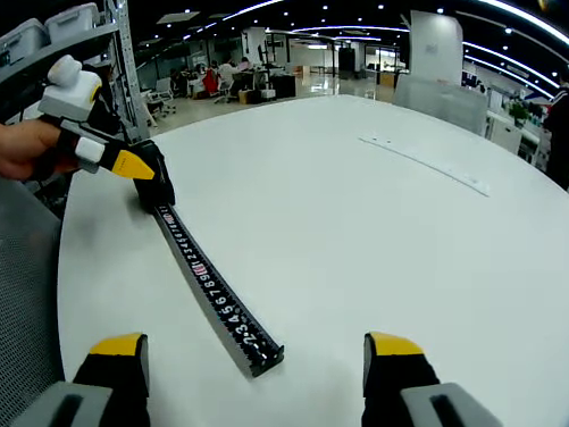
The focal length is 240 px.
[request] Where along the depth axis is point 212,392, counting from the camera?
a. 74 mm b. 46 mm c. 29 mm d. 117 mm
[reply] d.
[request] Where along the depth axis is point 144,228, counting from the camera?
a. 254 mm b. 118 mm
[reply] a.
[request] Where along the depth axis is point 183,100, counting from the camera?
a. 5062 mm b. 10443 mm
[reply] a.
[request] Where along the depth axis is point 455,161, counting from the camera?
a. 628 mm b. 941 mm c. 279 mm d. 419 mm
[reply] d.
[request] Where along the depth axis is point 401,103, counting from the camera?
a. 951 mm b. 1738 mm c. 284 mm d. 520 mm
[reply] a.
